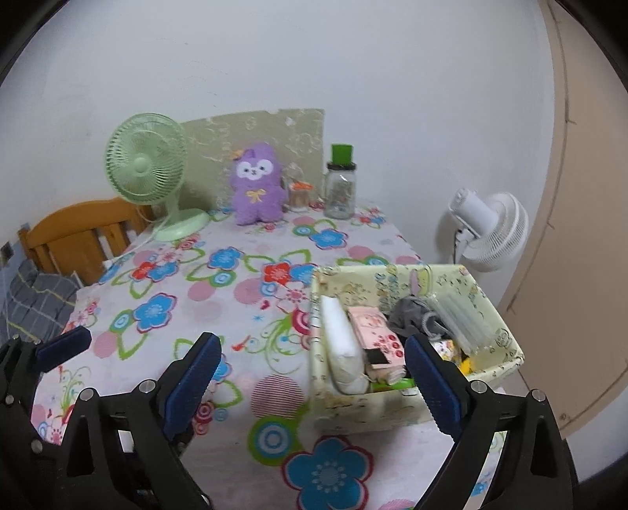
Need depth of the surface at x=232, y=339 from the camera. 30.1 centimeters
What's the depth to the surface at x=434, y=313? 22.3 centimeters
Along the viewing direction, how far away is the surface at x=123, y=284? 38.7 centimeters
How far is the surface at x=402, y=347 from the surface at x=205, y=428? 22.3 centimeters
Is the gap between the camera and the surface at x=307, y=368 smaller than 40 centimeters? yes
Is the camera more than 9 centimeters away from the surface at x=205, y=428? yes
